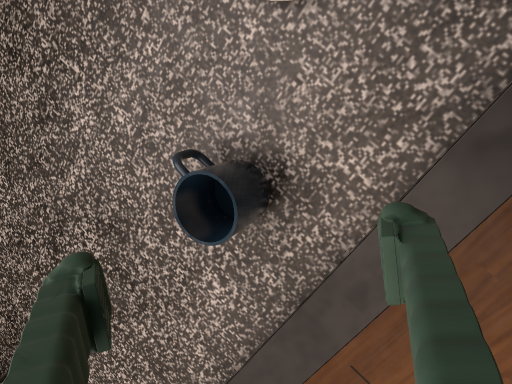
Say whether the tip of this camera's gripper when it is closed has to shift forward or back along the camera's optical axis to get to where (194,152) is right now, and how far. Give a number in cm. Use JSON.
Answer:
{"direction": "forward", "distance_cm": 32.8}

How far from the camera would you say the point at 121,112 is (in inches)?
25.53

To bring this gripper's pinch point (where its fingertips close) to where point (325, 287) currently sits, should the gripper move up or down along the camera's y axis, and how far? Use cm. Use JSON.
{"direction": "down", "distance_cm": 7.5}

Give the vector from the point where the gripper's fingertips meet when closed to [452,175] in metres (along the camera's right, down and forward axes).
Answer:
(0.195, -0.053, 0.190)

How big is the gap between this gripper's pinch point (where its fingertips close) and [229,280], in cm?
40.9

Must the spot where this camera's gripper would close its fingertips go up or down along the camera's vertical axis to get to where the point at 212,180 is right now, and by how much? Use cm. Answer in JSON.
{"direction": "up", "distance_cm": 5.3}

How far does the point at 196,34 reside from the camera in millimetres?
559

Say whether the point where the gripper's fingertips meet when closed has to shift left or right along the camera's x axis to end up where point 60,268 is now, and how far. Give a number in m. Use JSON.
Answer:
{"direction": "left", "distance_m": 0.087}

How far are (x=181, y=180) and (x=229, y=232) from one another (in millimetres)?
83

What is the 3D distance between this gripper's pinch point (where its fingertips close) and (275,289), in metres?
0.379

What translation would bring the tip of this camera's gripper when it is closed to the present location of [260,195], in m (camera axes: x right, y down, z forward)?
(0.012, -0.033, 0.306)

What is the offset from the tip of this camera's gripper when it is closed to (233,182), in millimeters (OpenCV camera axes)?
(-19, -48, 266)

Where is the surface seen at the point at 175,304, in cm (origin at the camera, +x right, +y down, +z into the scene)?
(-12.7, 17.7, 69.0)

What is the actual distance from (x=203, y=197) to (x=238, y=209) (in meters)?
0.101

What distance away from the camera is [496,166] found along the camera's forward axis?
402mm

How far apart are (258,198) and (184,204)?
0.092m

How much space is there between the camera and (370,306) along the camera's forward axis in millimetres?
493

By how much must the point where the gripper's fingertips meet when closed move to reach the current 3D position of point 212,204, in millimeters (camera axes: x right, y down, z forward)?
(-52, -21, 357)

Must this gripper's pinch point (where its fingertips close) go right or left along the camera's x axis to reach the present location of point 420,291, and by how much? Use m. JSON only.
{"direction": "right", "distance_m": 0.059}

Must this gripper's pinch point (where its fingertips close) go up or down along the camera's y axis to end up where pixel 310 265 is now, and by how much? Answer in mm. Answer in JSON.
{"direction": "down", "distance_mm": 57}
